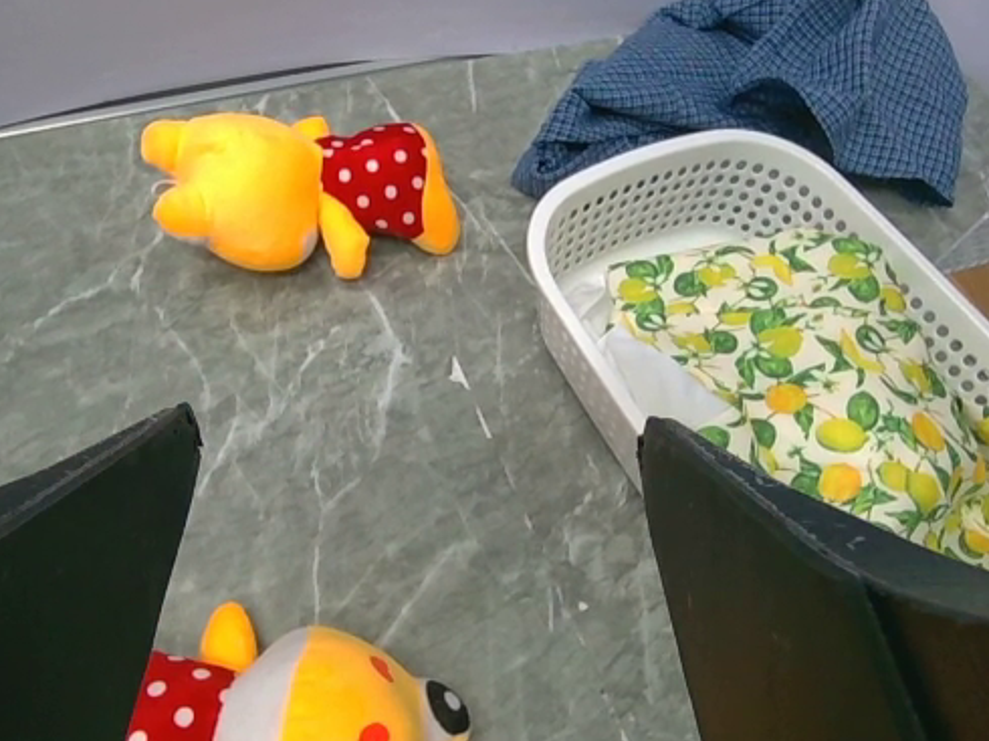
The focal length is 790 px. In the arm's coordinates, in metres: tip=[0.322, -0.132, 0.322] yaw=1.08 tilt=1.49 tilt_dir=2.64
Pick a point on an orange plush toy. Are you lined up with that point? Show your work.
Orange plush toy: at (265, 186)
Going straight down, the gripper lands at: (371, 685)
Gap right in the image ≈ -0.083 m
Gap up in the image ≈ 0.279 m
Image right, in the arm's axes = (cos(yaw), sin(yaw)) = (cos(1.08), sin(1.08)) = (0.471, 0.882)
Image up, in the arm's axes = (-sin(yaw), cos(yaw)) = (-0.882, 0.471)
Move = gap right × image right + gap up × image up = -0.083 × (0.471, 0.882) + 0.279 × (-0.882, 0.471) = (-0.285, 0.058) m
New position = tip + move = (0.322, -0.132) + (-0.285, 0.058) = (0.037, -0.074) m
Length of the move = √((-0.285)² + 0.058²) = 0.291 m
Lined up (within 0.02 m)? 0.291 ≥ 0.02, so no
